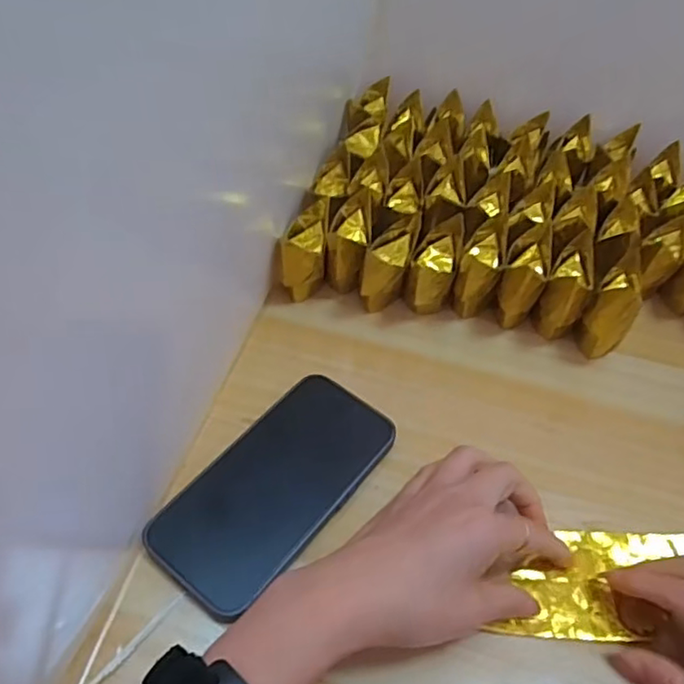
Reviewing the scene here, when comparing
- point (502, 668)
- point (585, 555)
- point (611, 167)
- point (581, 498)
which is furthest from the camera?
point (611, 167)

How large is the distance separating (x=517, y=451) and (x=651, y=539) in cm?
8.8

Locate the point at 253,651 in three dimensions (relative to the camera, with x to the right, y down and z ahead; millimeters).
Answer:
(-36, 126, 249)

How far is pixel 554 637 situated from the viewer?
1.030ft

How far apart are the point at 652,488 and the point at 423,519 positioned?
0.179 meters

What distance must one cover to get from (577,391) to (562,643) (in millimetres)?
173

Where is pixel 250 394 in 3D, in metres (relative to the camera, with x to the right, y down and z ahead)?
(-0.060, 0.034, 0.403)

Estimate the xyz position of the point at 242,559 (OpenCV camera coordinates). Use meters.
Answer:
(-0.052, 0.113, 0.319)

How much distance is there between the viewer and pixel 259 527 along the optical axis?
331 mm

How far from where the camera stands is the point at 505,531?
29.5cm

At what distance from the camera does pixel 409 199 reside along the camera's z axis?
0.478m

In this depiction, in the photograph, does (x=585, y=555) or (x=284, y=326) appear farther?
(x=284, y=326)

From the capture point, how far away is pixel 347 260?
17.10 inches

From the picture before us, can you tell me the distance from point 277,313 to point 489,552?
232mm

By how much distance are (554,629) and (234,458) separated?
0.195 m

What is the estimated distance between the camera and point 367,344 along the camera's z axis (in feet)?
1.441

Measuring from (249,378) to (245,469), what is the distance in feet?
0.252

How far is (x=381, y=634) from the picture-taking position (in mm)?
260

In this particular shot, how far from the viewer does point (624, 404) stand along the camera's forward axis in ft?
1.384

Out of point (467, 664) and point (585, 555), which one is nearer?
point (467, 664)

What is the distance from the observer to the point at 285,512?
337 millimetres

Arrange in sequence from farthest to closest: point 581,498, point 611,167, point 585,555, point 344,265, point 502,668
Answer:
point 611,167, point 344,265, point 581,498, point 585,555, point 502,668

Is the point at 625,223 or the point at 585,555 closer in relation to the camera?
the point at 585,555
